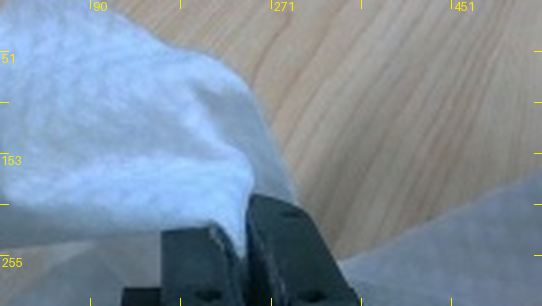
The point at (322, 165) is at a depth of 222mm.
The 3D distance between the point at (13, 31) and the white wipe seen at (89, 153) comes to 24mm.
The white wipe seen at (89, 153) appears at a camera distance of 104mm.
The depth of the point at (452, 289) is 103mm.
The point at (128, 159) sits 105mm from the camera.
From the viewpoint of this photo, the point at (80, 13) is 108mm away.
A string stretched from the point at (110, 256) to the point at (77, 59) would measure 33mm.
